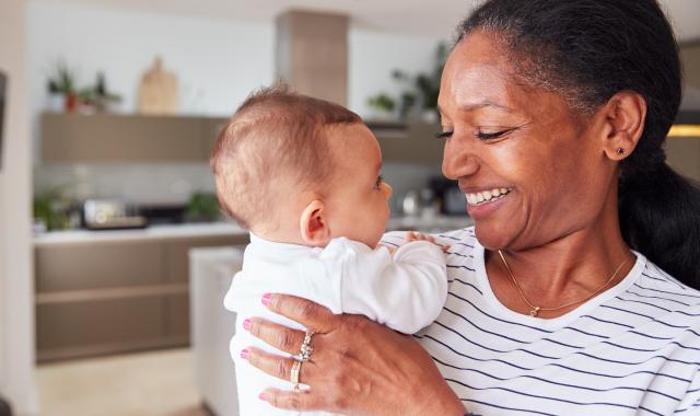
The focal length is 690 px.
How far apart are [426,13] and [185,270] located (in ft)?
9.00

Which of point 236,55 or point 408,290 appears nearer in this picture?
point 408,290

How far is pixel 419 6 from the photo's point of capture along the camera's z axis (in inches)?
192

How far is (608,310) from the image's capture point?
110 centimetres

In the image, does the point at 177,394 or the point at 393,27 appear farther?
the point at 393,27

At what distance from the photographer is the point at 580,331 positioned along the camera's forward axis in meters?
1.08

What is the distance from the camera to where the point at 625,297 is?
1.12m

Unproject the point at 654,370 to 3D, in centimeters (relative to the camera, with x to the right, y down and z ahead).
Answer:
(44, 24, 101)

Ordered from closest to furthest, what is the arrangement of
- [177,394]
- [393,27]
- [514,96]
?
[514,96]
[177,394]
[393,27]

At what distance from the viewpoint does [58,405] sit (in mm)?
4301

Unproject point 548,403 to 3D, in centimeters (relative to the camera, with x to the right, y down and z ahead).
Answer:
(29, 29, 102)

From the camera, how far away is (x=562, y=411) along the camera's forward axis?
1009 millimetres

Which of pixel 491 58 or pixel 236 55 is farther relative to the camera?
pixel 236 55

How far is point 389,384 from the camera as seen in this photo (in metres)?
1.04

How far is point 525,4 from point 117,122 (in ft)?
16.0

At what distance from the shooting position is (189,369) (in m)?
5.09

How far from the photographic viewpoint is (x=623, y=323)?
1.08m

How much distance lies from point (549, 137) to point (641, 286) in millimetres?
312

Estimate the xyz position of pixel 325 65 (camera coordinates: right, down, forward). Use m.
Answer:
(-0.19, -1.09, 5.28)

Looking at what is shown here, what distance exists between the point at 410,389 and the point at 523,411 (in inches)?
6.7

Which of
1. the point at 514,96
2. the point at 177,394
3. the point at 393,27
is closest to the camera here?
the point at 514,96

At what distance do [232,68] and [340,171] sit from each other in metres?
5.50

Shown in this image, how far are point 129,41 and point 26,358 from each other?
2896mm
